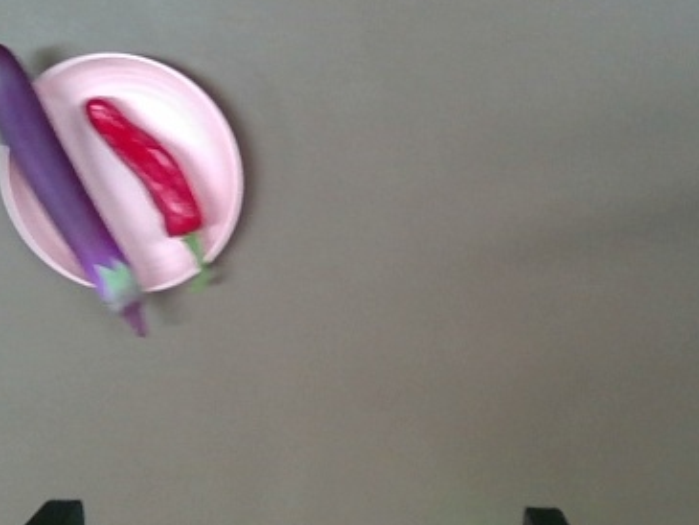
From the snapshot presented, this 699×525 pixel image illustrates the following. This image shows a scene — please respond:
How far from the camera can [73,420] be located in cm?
69.2

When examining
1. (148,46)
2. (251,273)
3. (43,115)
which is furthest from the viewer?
(251,273)

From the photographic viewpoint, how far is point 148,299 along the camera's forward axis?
0.66m

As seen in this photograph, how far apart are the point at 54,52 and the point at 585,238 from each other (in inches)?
18.53

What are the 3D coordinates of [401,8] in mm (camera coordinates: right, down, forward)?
(41, -203, 595)

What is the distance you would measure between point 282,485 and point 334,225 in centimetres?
25.8

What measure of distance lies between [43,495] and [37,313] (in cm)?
18.6

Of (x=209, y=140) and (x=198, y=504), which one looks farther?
(x=198, y=504)

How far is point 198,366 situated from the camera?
67.6 cm

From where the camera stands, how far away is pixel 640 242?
639 millimetres

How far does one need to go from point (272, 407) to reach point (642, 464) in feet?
1.15

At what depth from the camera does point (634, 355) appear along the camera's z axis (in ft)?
2.18

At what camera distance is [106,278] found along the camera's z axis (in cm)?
59.1

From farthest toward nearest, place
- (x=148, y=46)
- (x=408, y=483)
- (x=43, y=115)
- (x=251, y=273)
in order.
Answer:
(x=408, y=483) → (x=251, y=273) → (x=148, y=46) → (x=43, y=115)

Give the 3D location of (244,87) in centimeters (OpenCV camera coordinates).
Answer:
(-8.7, -14.4, 61.3)

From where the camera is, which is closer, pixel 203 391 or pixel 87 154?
pixel 87 154

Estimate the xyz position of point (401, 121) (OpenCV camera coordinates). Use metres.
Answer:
(0.043, -0.117, 0.617)

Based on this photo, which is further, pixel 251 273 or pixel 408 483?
pixel 408 483

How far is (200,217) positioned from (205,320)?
109 mm

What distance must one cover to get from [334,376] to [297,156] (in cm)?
20.1

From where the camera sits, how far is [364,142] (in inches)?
24.50

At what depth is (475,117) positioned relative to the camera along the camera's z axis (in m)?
0.61

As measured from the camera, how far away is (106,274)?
0.59 metres
